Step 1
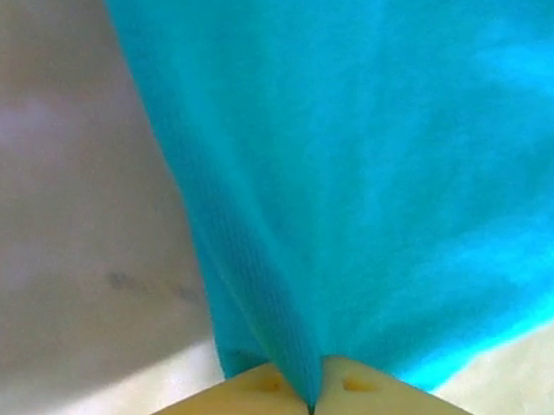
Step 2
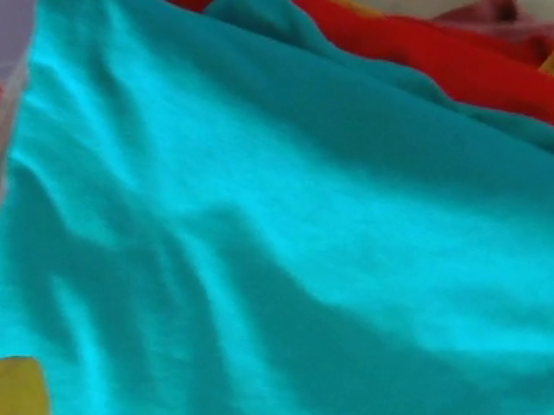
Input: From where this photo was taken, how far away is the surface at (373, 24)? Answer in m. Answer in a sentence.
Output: The picture puts the surface at (373, 24) at a depth of 0.189 m.
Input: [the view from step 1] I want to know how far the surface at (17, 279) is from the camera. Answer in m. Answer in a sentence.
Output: The camera sees the surface at (17, 279) at a depth of 0.085 m.
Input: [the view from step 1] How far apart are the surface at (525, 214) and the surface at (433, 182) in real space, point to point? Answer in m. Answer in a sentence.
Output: A string stretched from the surface at (525, 214) to the surface at (433, 182) would measure 0.028 m.
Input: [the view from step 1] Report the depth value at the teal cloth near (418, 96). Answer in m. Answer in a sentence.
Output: The range from the camera to the teal cloth near (418, 96) is 0.099 m.
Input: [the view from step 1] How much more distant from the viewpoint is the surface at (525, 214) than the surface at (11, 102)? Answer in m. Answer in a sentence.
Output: Depth-wise, the surface at (525, 214) exceeds the surface at (11, 102) by 0.045 m.
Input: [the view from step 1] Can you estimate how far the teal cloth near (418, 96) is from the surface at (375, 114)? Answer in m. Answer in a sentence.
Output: The distance from the surface at (375, 114) to the teal cloth near (418, 96) is 0.010 m.
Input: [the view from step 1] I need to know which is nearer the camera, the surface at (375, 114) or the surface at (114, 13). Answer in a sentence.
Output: Comparing the surface at (375, 114) with the surface at (114, 13), the nearer to the camera is the surface at (114, 13).
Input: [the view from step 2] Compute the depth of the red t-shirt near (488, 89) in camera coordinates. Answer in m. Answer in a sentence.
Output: Measured from the camera, the red t-shirt near (488, 89) is 0.187 m away.
